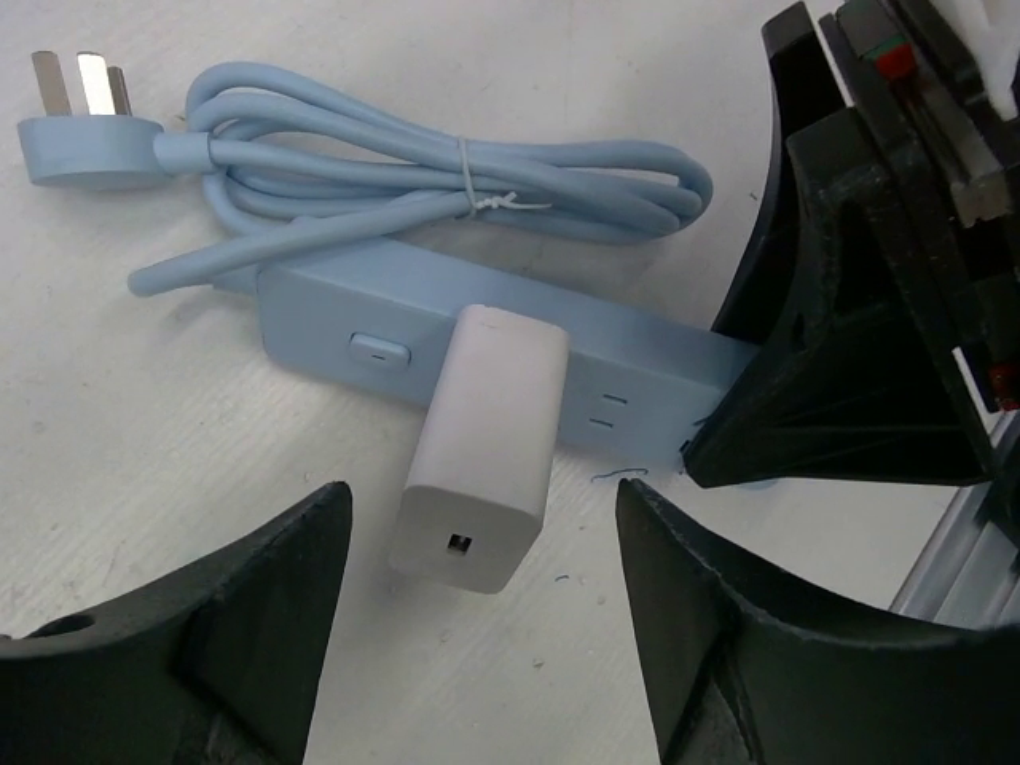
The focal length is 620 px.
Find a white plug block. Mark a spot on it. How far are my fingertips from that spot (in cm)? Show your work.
Where the fingertips would meet: pixel (485, 490), depth: about 14.8 cm
White plug block: pixel (472, 509), depth: about 13.9 cm
Ahead = object depth - fingertip depth = 13.9 - 14.8 = -0.9 cm
Right of the fingertips: about -0.2 cm
Down from the fingertips: about 0.3 cm
Distance = sqrt(ahead^2 + right^2 + down^2) = sqrt((-0.9)^2 + (-0.2)^2 + 0.3^2) = 1.0 cm
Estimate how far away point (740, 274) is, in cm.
19.1
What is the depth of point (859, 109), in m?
0.11
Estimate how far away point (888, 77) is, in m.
0.11
